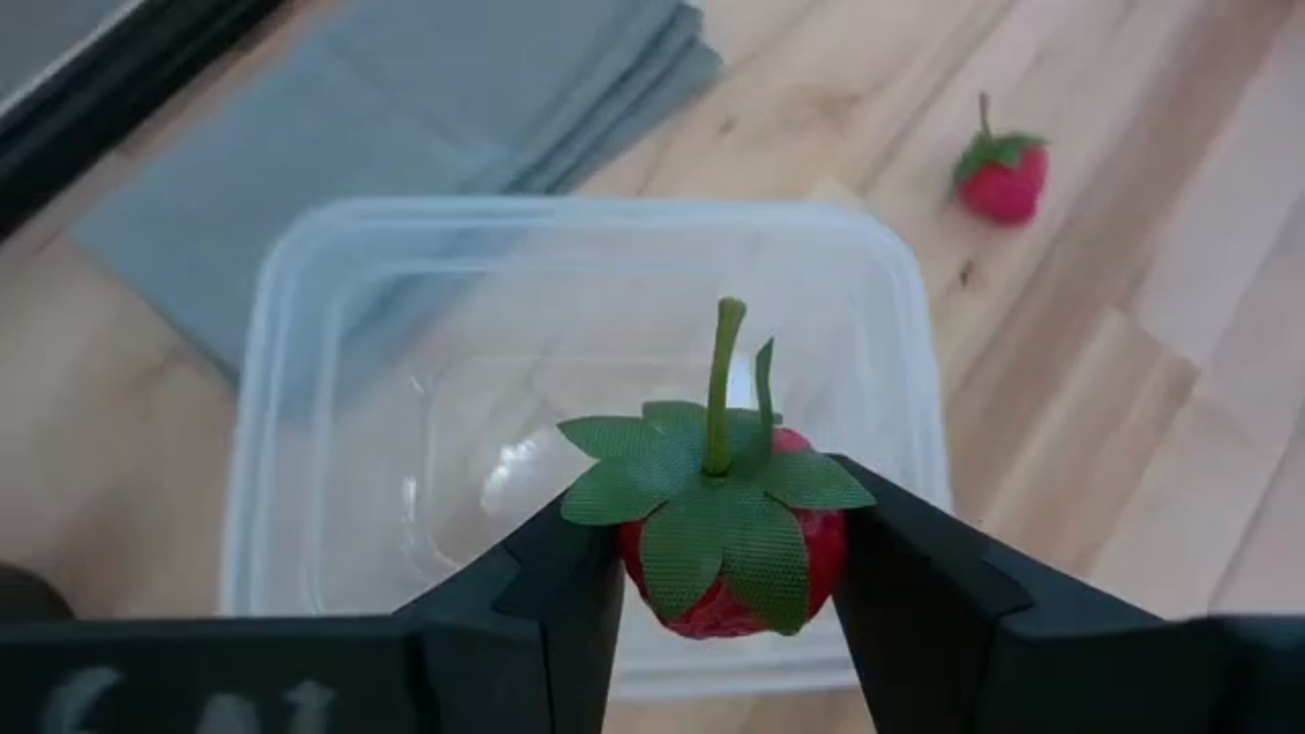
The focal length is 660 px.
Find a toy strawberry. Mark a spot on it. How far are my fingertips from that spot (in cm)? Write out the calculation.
Where the fingertips would meet: pixel (720, 489), depth ≈ 11.0 cm
Toy strawberry: pixel (722, 496), depth ≈ 8.5 cm
Forward = object depth - fingertip depth = 8.5 - 11.0 = -2.5 cm
Right of the fingertips ≈ -0.2 cm
Down from the fingertips ≈ -0.3 cm
Distance = √(forward² + right² + down²) = √((-2.5)² + (-0.2)² + (-0.3)²) = 2.5 cm
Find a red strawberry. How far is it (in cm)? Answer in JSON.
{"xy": [718, 618], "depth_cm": 8.3}
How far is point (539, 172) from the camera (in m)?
0.26
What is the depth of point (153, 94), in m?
0.26
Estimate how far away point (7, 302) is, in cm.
24.2
